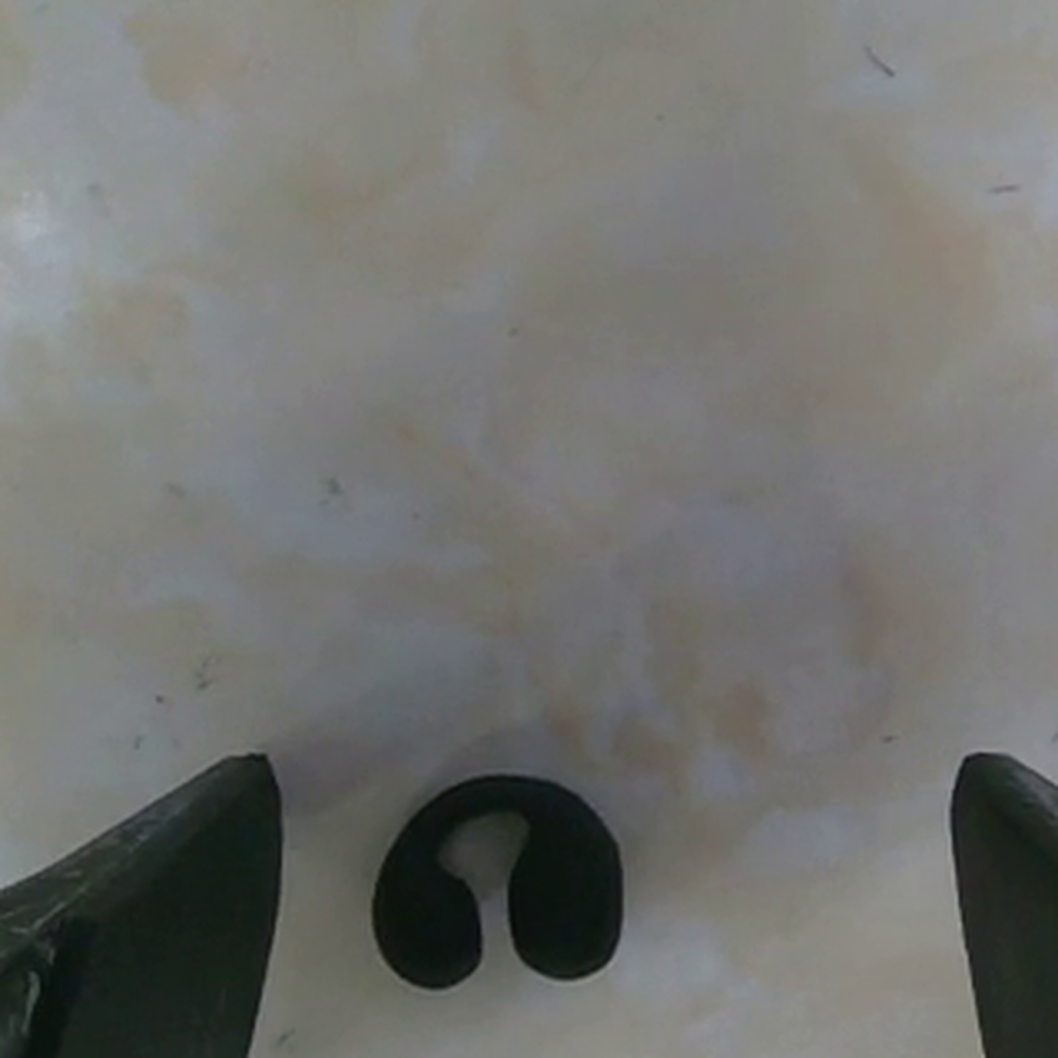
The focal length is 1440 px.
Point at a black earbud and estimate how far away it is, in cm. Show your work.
Pixel: (568, 860)
Endpoints: (377, 889), (622, 871)
Size in the image = √((622 - 377)² + (889 - 871)²) = 246 px
Actual size ≈ 2.7 cm
Distance = focal length · actual size / size in the image = 1440 · 2.7 / 246 = 15.8 cm
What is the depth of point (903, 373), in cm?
16.0
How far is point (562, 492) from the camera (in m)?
0.153
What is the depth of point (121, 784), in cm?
14.8
